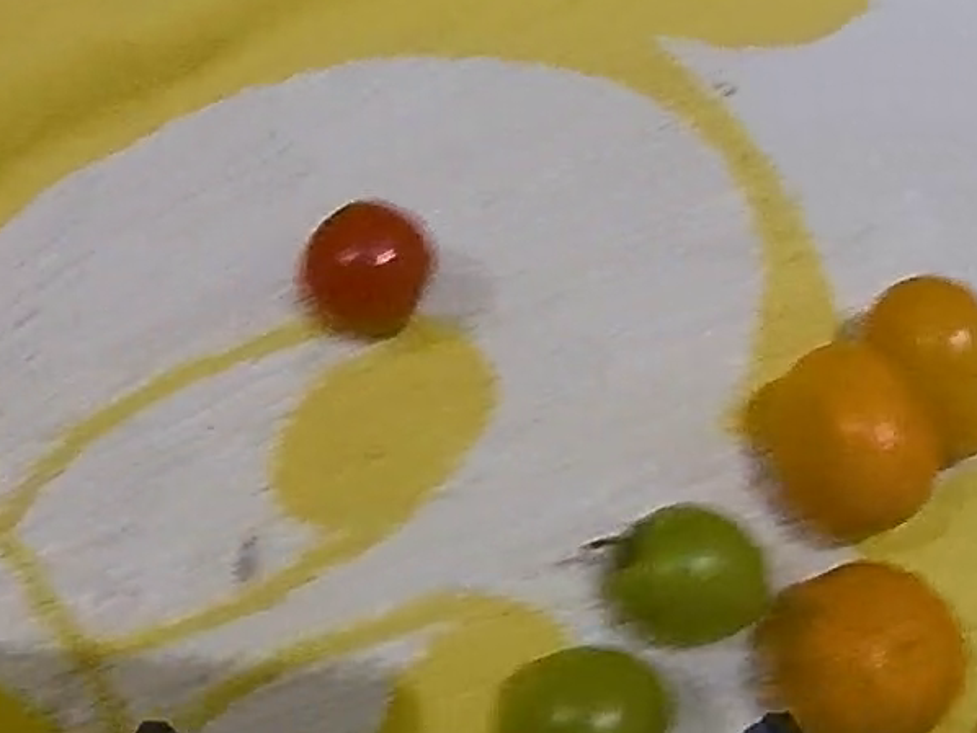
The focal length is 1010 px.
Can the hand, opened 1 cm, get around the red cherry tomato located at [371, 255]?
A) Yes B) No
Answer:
B
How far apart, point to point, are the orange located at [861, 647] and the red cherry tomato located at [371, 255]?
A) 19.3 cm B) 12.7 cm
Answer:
B
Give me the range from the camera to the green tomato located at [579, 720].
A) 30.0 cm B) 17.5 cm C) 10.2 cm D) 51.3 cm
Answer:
B
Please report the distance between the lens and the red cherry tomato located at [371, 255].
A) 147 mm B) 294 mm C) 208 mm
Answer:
C
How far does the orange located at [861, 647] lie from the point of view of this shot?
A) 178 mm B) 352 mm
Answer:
A
